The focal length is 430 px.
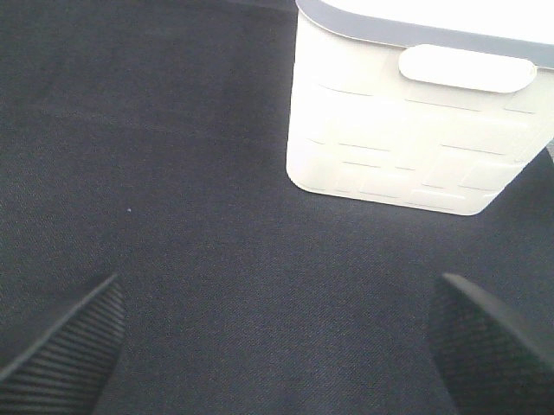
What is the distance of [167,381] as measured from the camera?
324mm

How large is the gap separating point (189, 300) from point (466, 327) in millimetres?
295

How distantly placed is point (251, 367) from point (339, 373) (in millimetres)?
69

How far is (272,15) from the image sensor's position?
0.652 m

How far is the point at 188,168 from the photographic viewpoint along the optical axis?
45.5 centimetres

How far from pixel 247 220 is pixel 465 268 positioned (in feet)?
0.694

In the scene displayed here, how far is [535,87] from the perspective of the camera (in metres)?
0.301

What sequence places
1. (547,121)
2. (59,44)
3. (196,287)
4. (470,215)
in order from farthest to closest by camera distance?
(59,44) > (470,215) > (196,287) > (547,121)

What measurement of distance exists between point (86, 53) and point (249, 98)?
0.716 feet

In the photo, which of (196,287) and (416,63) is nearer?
(416,63)

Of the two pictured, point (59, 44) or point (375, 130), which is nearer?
point (375, 130)

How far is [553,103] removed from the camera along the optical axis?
31.0cm

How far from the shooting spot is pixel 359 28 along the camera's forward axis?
0.929 feet

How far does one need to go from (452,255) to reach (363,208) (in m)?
0.094

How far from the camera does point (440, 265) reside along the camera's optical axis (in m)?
0.411

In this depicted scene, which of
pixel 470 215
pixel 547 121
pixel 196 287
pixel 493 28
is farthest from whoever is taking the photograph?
pixel 470 215

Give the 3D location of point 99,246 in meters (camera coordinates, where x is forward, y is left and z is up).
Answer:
(0.387, 0.158, -0.048)

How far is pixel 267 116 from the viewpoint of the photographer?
51.6 centimetres

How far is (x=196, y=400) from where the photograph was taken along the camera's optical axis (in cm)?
31.8

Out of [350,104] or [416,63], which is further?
[350,104]

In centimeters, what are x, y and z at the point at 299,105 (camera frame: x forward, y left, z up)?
(37.0, -1.9, 7.4)

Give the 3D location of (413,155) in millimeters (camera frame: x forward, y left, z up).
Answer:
(373, -117, 32)

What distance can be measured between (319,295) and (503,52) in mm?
232
